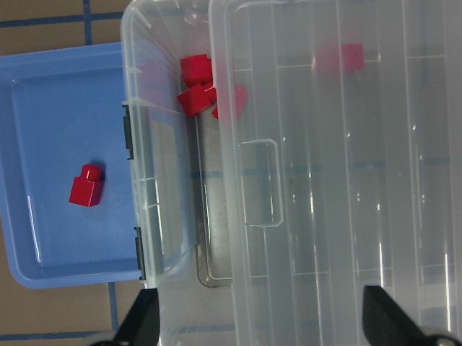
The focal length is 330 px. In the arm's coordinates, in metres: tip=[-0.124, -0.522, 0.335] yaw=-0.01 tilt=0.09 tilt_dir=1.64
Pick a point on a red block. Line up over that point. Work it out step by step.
Red block: at (87, 187)
Spot straight below the gripper: (245, 208)
Error right in the picture ~ -0.220 m
Error up in the picture ~ 0.038 m
Picture right, in the arm's axes = (cos(yaw), sin(yaw)) = (cos(-0.01), sin(-0.01)) = (1.000, -0.010)
Picture up, in the arm's axes = (-sin(yaw), cos(yaw)) = (0.010, 1.000)
Move = error right * picture right + error up * picture up = -0.220 * (1.000, -0.010) + 0.038 * (0.010, 1.000) = (-0.220, 0.040) m
Goal = tip + move = (-0.124, -0.522) + (-0.220, 0.040) = (-0.344, -0.482) m
Distance to move = sqrt((-0.220)**2 + 0.040**2) = 0.224 m
Lined up to begin with (within 0.02 m)? 0.224 >= 0.02, so no
